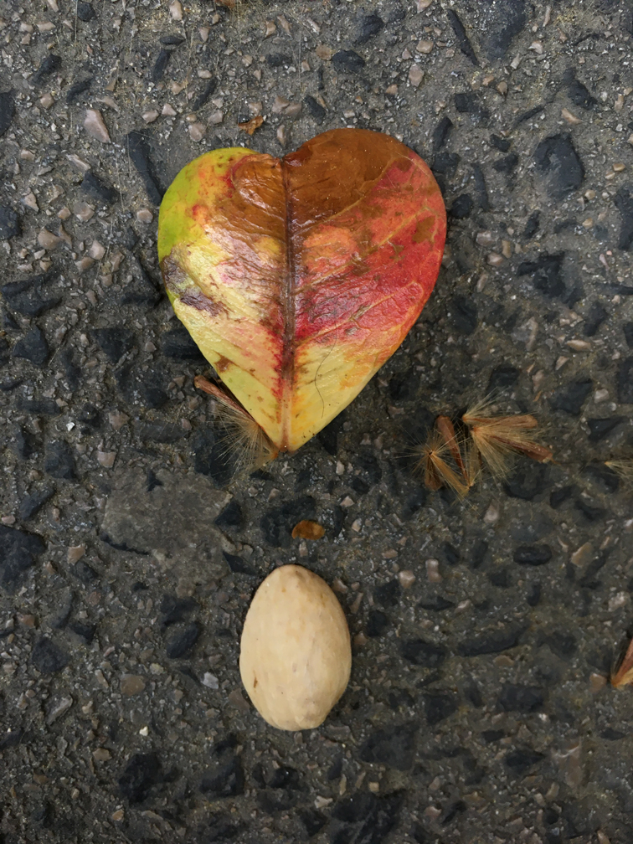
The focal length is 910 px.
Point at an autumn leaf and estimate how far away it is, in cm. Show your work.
Position in the image: (302, 269)
Endpoints: (239, 403), (367, 131)
Apparent span = √((367 − 239)² + (403 − 131)²) = 301 px
Actual span ≈ 3.6 cm
Depth = focal length × actual span / apparent span = 910 × 3.6 / 301 = 10.9 cm
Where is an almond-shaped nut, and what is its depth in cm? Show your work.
Position in the image: (295, 650)
Endpoints: (294, 565), (295, 729)
Apparent span = √((295 − 294)² + (729 − 565)²) = 164 px
Actual span ≈ 2.2 cm
Depth = focal length × actual span / apparent span = 910 × 2.2 / 164 = 12.2 cm
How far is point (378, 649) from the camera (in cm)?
12.7
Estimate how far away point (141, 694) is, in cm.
12.8
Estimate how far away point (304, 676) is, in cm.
12.1
